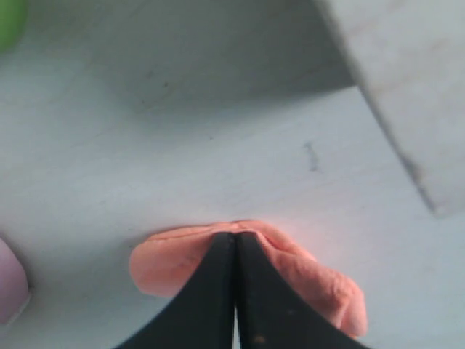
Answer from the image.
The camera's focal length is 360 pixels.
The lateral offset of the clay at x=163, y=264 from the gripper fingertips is 2 centimetres left.
